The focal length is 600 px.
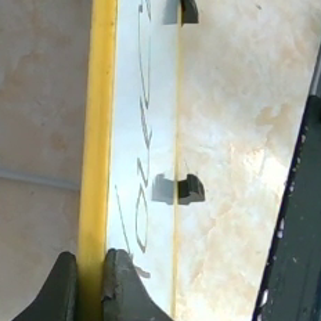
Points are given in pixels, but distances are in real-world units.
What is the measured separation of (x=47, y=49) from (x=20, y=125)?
6.1 centimetres

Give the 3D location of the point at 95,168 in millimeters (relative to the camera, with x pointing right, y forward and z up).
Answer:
(-17, 146, -2)

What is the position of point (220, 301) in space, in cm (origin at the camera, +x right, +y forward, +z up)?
(4.5, 46.1, -10.8)

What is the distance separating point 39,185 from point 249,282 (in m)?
0.199

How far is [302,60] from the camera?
1.948 ft

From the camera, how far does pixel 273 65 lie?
565 millimetres

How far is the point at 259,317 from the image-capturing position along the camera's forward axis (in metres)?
0.481

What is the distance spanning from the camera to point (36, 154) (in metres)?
0.386

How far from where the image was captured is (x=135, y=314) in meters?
0.100

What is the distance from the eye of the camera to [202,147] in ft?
1.591

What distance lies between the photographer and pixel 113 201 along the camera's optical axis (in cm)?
15.3

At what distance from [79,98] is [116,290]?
0.316 m

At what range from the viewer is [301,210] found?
54.0 cm

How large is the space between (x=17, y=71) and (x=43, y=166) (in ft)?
0.215

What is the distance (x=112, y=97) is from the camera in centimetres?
15.2

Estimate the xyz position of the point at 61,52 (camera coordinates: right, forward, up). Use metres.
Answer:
(-0.070, 0.416, 0.076)
